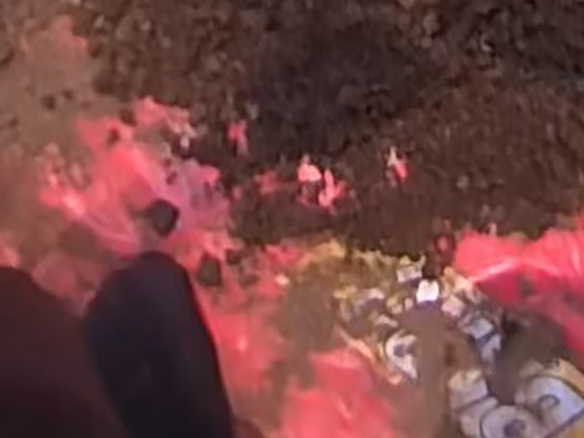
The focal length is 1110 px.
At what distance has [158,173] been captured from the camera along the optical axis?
77.3cm

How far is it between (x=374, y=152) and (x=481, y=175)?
72 mm

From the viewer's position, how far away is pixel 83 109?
2.576 feet

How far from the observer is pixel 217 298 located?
0.76 m

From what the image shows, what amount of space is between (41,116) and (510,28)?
319 millimetres

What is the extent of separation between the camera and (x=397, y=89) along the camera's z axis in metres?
0.72

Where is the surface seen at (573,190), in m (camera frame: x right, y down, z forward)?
(0.183, -0.017, 0.712)

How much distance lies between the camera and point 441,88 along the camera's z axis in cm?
70.3

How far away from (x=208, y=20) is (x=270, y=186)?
119mm

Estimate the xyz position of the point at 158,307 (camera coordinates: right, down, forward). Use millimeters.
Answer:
(-81, 54, 739)

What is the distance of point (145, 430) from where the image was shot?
719 mm

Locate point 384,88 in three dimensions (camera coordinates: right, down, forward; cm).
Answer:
(5.9, -8.5, 72.4)

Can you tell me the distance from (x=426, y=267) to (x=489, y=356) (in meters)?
0.07

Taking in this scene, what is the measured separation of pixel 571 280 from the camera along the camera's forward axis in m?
0.71

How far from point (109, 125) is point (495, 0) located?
0.893ft

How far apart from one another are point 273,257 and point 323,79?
122mm

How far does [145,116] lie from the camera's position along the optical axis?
30.56 inches

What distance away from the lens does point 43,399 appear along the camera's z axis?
0.55 metres
